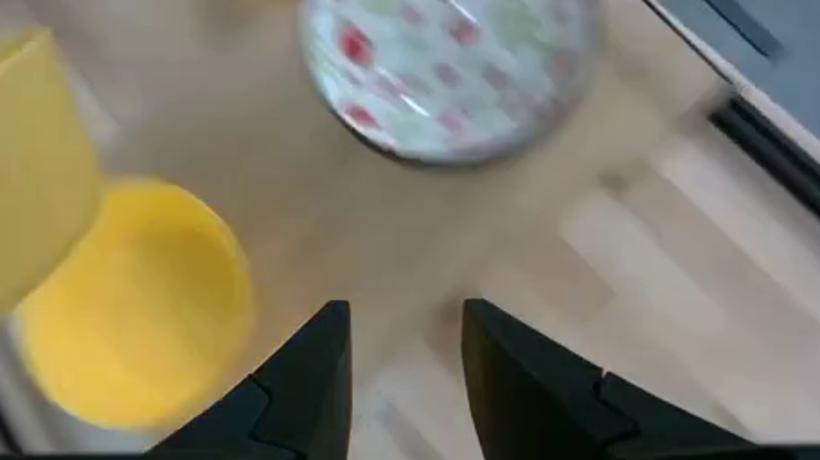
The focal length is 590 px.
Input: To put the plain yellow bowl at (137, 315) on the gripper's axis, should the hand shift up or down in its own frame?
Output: Down
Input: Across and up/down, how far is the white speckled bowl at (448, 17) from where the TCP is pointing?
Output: Right: 1.2 inches, up: 2.1 inches
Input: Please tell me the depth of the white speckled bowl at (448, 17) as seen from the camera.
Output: About 11.2 inches
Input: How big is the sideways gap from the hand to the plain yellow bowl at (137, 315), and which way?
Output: Left: 5.2 inches
